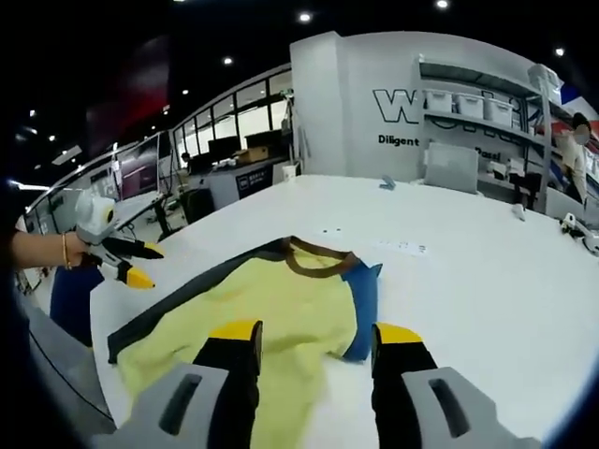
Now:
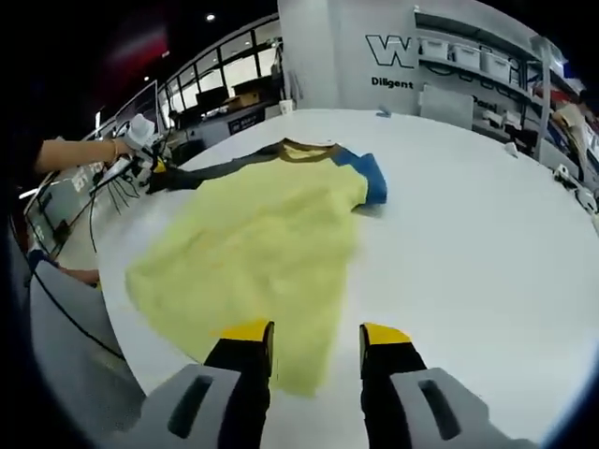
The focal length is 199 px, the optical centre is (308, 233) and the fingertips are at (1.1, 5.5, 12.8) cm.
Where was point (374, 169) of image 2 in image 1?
[370, 297]
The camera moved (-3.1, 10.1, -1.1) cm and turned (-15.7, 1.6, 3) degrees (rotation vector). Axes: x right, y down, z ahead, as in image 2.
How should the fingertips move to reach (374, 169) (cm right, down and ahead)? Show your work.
In image 1: (370, 297)
Lens distortion: too large to triangulate
Estimated depth ≈ 28.5 cm
Right of the camera ≈ 10.3 cm
Down from the camera ≈ -9.9 cm
From the fingertips = (right, down, depth) - fingertips = (10.3, -9.9, 28.5) - (1.1, 5.5, 12.8) = (9.2, -15.4, 15.7) cm
Between the fingers? no
